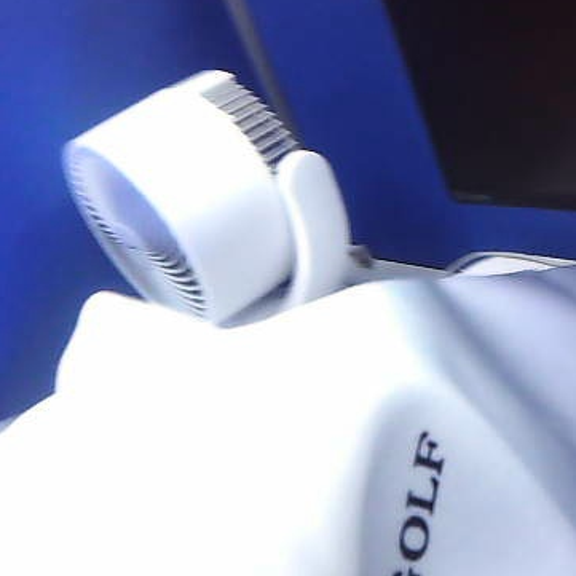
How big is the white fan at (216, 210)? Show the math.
True span: about 21.2 cm
Edge pixels: (157, 92), (261, 300)
Apparent span = sqrt((261 - 157)^2 + (300 - 92)^2) = 233 px
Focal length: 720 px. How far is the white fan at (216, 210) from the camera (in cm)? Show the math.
Distance from the camera = focal length * true span / apparent span = 720 * 21.2 / 233 = 65.5 cm
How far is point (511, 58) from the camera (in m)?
0.427
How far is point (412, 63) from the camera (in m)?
0.487
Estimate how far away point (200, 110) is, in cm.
64.4
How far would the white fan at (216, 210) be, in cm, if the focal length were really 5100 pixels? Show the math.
Distance from the camera = focal length * true span / apparent span = 5100 * 21.2 / 233 = 464.0 cm
